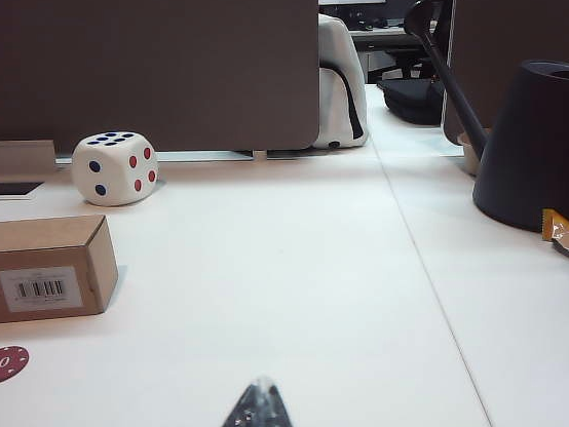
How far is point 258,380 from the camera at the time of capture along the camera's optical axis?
0.334 meters

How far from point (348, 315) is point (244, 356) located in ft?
0.311

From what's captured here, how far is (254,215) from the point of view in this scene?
59.1 cm

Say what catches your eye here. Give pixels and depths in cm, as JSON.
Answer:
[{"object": "long brown cardboard box", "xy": [39, 264], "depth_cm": 39.3}]

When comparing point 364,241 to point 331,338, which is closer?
point 331,338

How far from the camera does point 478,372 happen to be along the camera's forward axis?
330 millimetres

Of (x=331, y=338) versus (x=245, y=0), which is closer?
(x=331, y=338)

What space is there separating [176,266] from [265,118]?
0.342 meters

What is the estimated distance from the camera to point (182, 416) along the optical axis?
31.0 centimetres

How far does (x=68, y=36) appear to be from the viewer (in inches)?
27.67

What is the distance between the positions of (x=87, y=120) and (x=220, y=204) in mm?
297

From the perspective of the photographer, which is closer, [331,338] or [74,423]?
[74,423]

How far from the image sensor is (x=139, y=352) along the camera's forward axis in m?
0.369

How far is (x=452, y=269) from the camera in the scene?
1.488 feet

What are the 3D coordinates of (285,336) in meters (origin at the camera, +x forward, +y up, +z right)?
(0.376, -0.098, 0.001)

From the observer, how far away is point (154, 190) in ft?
2.245

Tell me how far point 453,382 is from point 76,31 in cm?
68.4

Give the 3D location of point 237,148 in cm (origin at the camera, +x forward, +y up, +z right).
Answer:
(77.0, 10.7, -7.7)
